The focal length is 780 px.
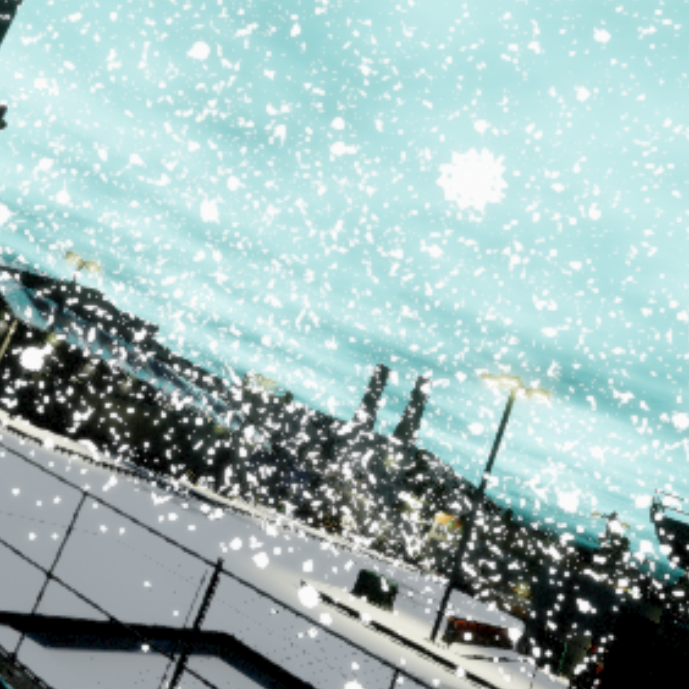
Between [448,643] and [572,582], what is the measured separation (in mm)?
16998

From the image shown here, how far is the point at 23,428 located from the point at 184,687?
1188 inches

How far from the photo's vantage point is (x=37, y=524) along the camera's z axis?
1713 cm

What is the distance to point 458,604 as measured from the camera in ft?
230

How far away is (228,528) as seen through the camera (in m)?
41.1

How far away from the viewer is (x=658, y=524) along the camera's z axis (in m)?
35.3

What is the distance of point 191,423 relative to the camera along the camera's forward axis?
4707 centimetres

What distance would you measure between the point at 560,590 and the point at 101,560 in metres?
34.5

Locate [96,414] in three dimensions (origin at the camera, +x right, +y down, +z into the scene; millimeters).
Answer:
(-16417, 4504, 49745)

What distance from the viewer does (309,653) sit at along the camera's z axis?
1790 centimetres

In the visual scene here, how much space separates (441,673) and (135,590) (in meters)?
14.0

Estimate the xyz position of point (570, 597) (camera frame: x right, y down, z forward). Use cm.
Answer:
(1078, 1262, 4622)

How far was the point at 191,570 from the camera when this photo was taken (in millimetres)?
22958

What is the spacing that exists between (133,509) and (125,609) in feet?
56.9

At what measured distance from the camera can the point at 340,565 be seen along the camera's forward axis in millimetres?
52439

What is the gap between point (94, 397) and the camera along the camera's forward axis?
165ft

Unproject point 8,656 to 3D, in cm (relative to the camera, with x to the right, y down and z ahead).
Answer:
(-405, 369, 919)
